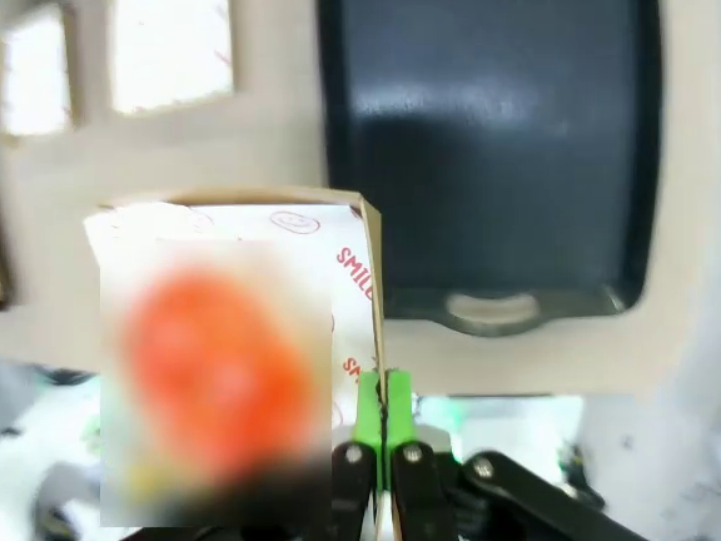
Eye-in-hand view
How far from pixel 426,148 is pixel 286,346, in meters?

0.264m

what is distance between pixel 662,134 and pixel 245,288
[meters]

0.349m

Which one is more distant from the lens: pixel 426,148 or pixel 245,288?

Pixel 426,148

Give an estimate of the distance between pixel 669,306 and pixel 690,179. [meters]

0.133m

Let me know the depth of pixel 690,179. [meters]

0.340m

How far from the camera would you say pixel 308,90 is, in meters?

0.370m

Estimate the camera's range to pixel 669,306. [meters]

0.391m

